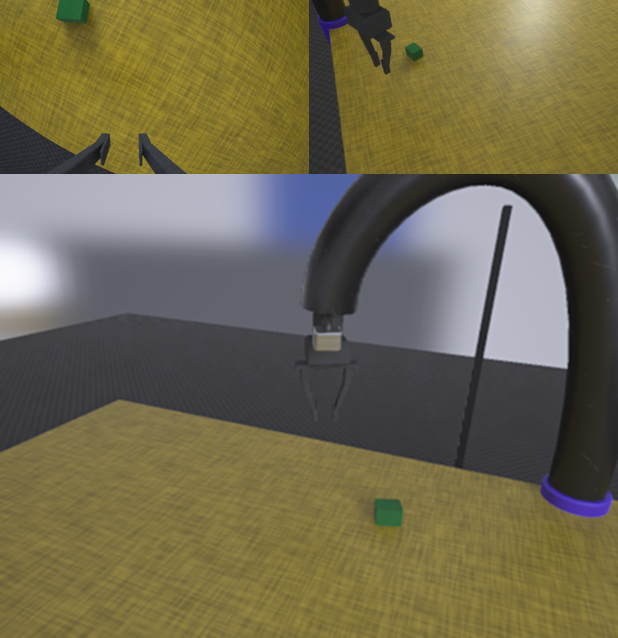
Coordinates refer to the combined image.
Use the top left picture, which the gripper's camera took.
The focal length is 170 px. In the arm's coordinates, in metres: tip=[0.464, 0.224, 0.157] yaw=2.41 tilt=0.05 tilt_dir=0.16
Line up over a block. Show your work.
Block: pixel (73, 10)
Where the gripper would land: (130, 107)
Offset right in the picture ≈ -0.066 m
Offset up in the picture ≈ 0.123 m
Picture right, in the arm's axes = (cos(yaw), sin(yaw)) = (cos(2.41), sin(2.41)) = (-0.744, 0.668)
Picture up, in the arm's axes = (-sin(yaw), cos(yaw)) = (-0.668, -0.744)
Move = offset right · picture right + offset up · picture up = -0.066 · (-0.744, 0.668) + 0.123 · (-0.668, -0.744) = (-0.033, -0.136) m
New position = tip + move = (0.464, 0.224) + (-0.033, -0.136) = (0.431, 0.088) m
Distance to move = √((-0.033)² + (-0.136)²) = 0.140 m
Lined up before moving (within 0.02 m)? 0.140 ≥ 0.02, so no
